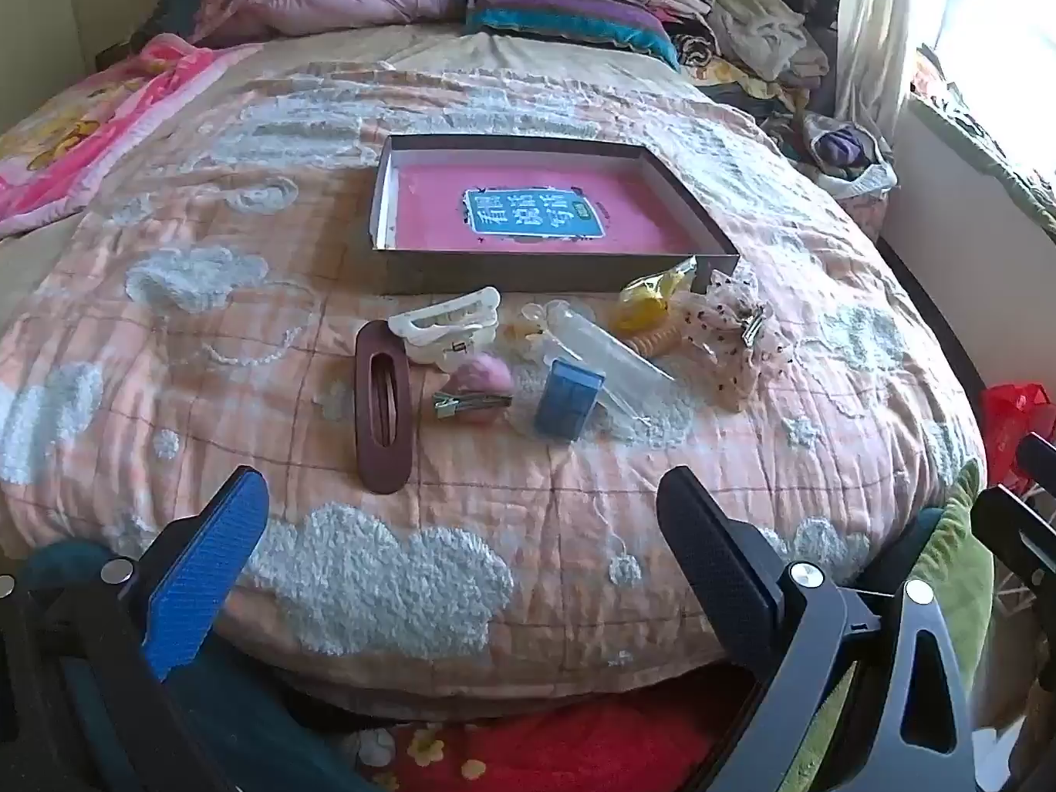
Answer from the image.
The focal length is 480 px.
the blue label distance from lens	431 millimeters
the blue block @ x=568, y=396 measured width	29 millimeters
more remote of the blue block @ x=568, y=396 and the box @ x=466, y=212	the box
